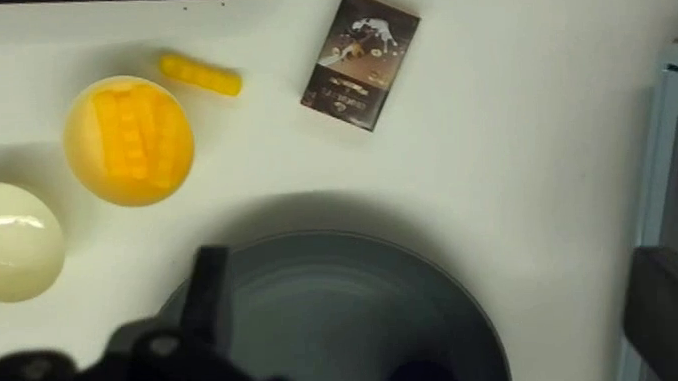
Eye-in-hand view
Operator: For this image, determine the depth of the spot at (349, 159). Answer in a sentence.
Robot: I'd say 478 millimetres.
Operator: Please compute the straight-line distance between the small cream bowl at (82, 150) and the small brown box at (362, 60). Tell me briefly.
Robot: About 177 millimetres.
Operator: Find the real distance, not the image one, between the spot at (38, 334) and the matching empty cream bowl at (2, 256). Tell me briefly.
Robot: Best guess: 68 millimetres.
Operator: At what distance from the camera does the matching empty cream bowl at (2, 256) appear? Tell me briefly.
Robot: About 476 millimetres from the camera.
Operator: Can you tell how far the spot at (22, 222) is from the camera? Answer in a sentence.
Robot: It's about 467 millimetres away.
